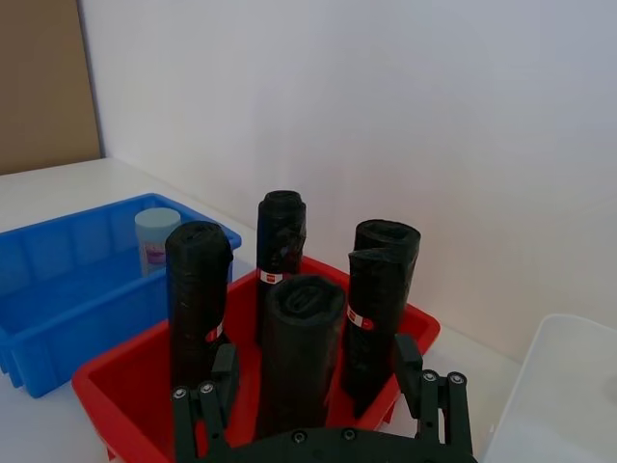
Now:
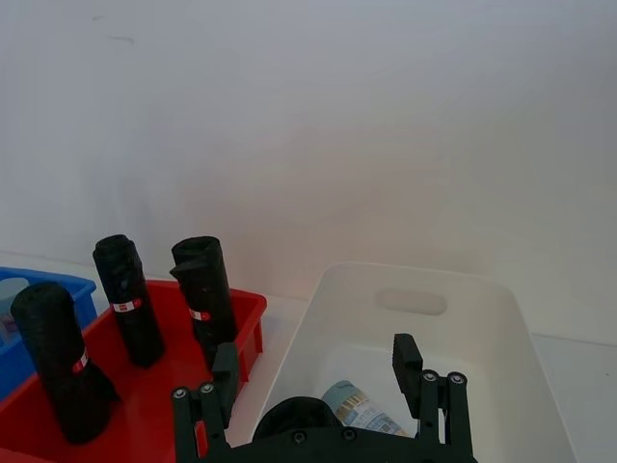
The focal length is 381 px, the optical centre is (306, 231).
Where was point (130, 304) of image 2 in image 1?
[279, 277]
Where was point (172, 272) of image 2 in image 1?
[351, 256]
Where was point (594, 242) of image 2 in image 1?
out of view
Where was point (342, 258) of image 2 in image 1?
[550, 304]
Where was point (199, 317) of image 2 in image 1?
[358, 323]
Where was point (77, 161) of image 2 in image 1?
[257, 106]
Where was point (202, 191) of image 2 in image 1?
[386, 169]
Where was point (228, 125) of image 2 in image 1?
[452, 93]
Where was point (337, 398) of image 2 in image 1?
out of view
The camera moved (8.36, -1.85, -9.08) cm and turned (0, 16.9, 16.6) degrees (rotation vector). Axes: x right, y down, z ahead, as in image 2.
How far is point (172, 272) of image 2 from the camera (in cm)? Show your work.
In image 1: (351, 256)
Lens distortion: small
Corrected for the turn = (351, 256) rotated by (0, -16.9, -16.6) degrees = (245, 259)
Shift in x = 245 - 172 = 73 px
Pixels from centre = 245 - 306 = -61 px
Depth = (focal length * move right - pixels from centre * move ahead) / shift = (381 * 8.36 - (-61) * (-9.08)) / 73 = (3185.16 - 553.88) / 73 = 2631.28 / 73 = 36.0 cm
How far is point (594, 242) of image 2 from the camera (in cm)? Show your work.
In image 1: out of view, so can't triangulate
Depth by eye ~ 41.1 cm
